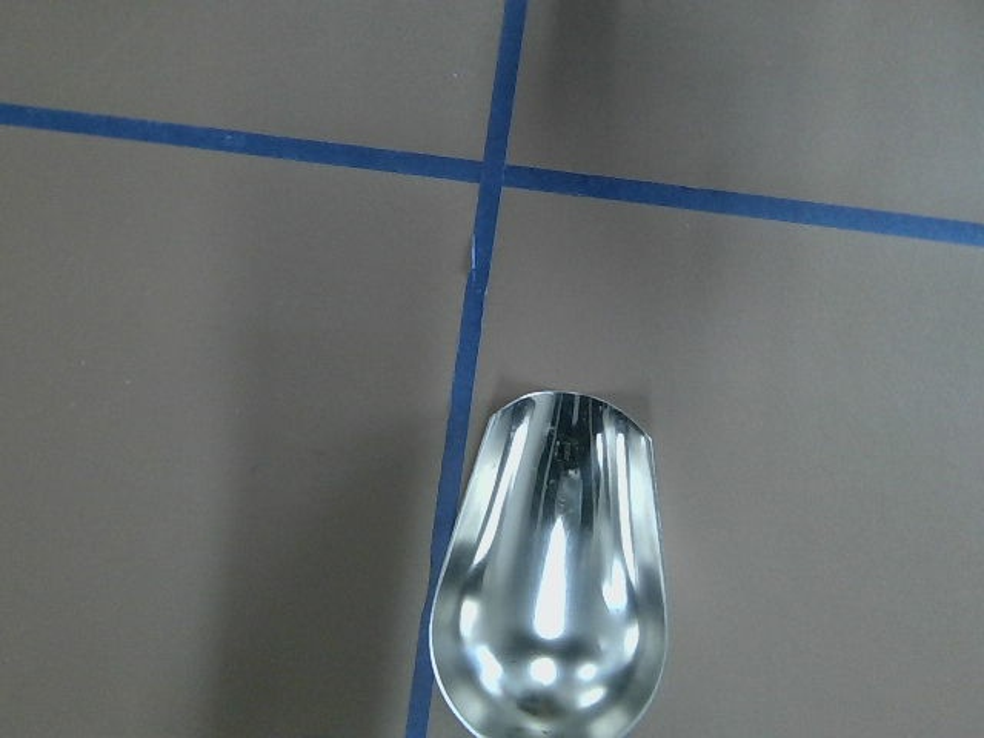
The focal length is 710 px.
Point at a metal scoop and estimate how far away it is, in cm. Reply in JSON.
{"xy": [548, 618], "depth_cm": 30.7}
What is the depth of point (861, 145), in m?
0.315
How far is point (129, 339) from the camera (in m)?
0.336
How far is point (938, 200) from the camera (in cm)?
31.4
